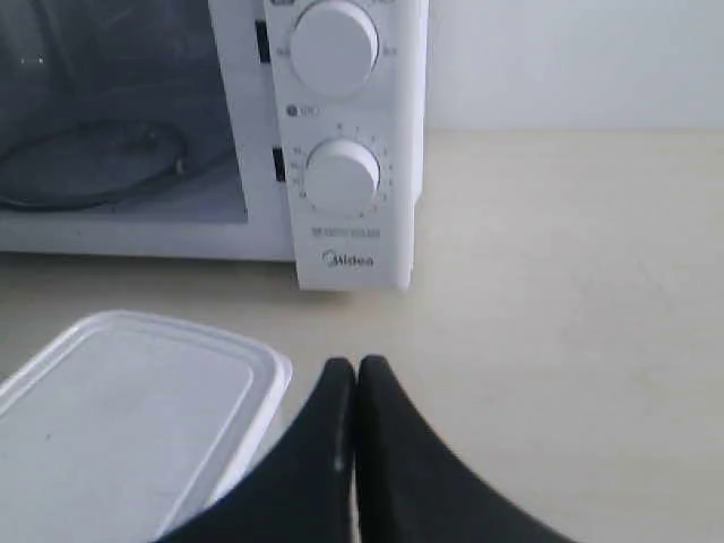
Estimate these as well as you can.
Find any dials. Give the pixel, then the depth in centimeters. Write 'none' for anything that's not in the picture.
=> column 341, row 174, 33 centimetres
